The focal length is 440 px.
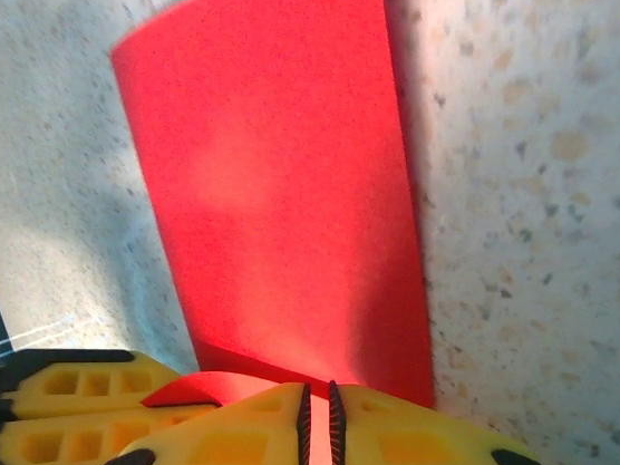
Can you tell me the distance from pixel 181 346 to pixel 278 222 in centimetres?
9.0

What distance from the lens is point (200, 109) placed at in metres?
0.112

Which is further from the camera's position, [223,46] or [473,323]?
[223,46]

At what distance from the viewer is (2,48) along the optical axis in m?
0.240

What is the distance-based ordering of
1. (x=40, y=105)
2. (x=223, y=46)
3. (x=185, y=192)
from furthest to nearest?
(x=40, y=105), (x=185, y=192), (x=223, y=46)

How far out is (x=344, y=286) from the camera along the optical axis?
0.305 ft

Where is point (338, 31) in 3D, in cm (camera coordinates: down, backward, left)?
(-3.5, -7.6, -0.5)

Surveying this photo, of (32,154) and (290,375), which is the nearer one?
(290,375)

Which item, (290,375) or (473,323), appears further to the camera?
(290,375)

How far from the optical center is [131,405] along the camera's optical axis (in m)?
0.139

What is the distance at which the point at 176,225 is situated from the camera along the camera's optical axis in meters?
0.139

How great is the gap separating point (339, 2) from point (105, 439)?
0.429 feet

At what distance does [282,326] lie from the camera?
0.113 metres

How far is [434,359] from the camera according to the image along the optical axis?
8.2 centimetres

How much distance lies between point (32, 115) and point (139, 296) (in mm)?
125

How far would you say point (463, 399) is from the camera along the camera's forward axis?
7.9 centimetres

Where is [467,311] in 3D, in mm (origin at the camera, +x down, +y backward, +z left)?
(14, -74, -27)

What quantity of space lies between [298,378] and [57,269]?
232 millimetres

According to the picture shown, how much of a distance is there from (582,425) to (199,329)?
0.377 ft

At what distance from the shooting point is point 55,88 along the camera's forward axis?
19.6cm

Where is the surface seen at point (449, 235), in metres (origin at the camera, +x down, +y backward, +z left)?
(0.001, -0.073, -0.024)

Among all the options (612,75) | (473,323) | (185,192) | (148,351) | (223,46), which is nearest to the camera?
(612,75)

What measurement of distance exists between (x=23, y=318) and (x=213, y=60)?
1.502 feet
